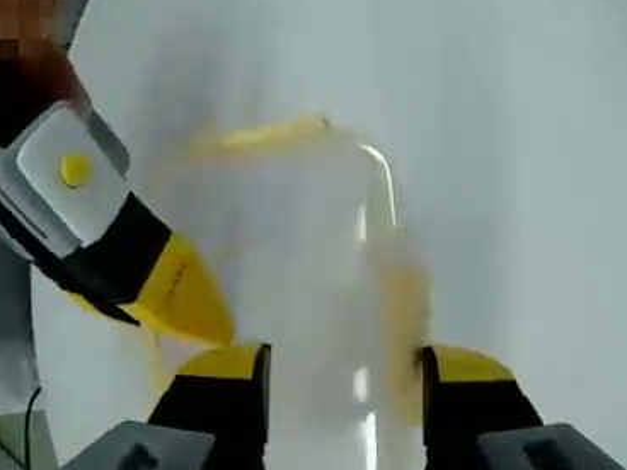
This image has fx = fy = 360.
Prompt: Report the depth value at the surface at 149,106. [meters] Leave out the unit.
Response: 0.247

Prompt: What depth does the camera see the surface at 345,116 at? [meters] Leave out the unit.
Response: 0.210

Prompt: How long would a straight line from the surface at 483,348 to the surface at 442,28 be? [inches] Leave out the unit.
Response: 8.1

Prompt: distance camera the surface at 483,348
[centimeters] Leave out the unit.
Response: 18.6

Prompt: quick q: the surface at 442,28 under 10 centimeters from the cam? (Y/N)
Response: N

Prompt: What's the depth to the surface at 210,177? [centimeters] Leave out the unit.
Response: 23.0

